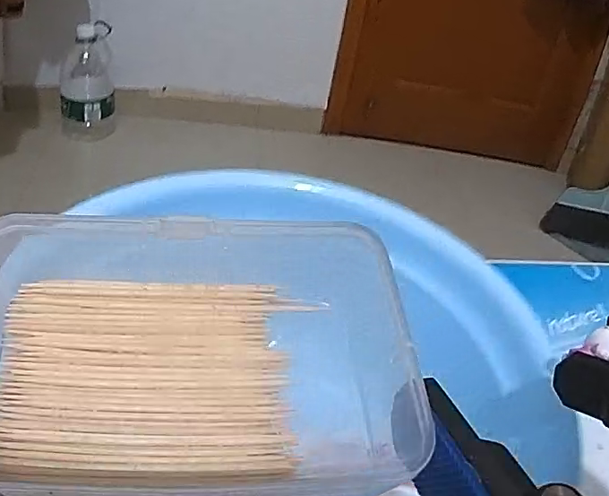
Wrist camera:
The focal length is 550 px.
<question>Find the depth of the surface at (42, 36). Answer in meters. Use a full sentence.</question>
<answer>The z-distance from the camera to the surface at (42, 36) is 1.377 m.</answer>
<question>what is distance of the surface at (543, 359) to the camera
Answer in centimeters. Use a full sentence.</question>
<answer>In this image, the depth of the surface at (543, 359) is roughly 23.4 cm.</answer>
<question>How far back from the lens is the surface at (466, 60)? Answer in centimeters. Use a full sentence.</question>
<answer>In camera coordinates, the surface at (466, 60) has a depth of 158.1 cm.</answer>
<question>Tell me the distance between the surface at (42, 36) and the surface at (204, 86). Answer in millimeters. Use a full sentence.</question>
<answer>Measured in 3D, the distance from the surface at (42, 36) to the surface at (204, 86) is 508 mm.</answer>
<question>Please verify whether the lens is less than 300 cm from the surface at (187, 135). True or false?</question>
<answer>True</answer>
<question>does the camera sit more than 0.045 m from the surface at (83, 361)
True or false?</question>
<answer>True</answer>
